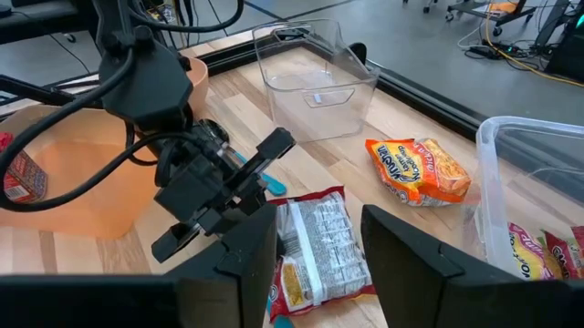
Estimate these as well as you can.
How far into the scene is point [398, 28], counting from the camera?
About 3160 mm.
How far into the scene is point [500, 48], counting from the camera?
About 2631 mm.
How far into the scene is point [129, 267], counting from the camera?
About 343 mm.
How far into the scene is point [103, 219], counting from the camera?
About 385 mm.
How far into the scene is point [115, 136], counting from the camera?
About 492 mm.
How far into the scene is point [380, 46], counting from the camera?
About 2858 mm.
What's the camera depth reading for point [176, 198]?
About 232 mm.
